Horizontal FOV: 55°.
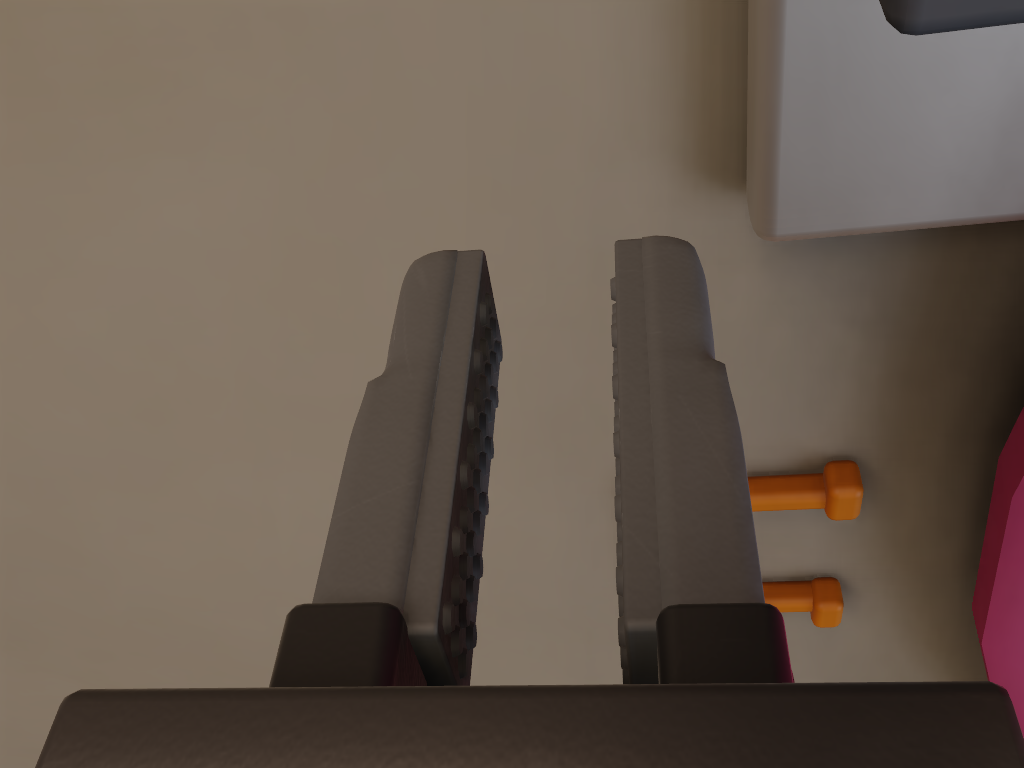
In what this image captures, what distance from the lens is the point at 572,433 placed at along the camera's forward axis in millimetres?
283

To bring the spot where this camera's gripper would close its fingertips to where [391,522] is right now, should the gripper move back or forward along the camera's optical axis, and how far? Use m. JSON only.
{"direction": "back", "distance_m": 0.035}

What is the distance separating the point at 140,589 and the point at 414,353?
11.88 inches

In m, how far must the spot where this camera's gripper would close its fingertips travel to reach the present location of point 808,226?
0.089

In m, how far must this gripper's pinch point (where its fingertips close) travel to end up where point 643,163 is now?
0.090

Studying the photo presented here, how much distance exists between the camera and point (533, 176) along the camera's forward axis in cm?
21.4

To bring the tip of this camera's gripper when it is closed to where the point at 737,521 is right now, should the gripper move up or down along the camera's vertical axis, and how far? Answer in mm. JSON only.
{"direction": "down", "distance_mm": 25}

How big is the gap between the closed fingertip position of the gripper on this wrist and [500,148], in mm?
89

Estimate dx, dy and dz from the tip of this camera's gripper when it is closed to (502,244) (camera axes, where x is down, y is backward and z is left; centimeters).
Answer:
(-2.1, -10.0, 0.8)

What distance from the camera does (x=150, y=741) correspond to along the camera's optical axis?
0.233ft

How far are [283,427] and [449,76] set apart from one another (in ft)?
0.428

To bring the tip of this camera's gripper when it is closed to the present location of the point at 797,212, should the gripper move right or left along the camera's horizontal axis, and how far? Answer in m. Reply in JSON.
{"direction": "right", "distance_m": 0.051}

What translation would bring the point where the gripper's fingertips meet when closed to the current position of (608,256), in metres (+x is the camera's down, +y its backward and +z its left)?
(-0.018, -0.101, -0.017)

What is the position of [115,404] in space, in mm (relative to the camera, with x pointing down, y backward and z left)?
(6, -285, 115)

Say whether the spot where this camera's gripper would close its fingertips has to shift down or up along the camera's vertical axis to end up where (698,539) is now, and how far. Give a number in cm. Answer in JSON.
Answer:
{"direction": "down", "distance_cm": 2.6}

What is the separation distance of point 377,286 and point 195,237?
0.146 ft

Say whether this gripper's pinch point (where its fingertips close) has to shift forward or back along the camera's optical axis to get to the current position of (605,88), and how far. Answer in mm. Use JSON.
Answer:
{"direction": "forward", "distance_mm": 67}

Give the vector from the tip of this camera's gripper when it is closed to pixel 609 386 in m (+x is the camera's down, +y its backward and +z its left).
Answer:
(0.013, -0.137, -0.021)

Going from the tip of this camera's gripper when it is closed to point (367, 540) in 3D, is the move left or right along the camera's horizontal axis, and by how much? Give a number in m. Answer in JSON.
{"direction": "left", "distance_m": 0.019}

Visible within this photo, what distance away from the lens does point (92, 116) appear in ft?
0.686
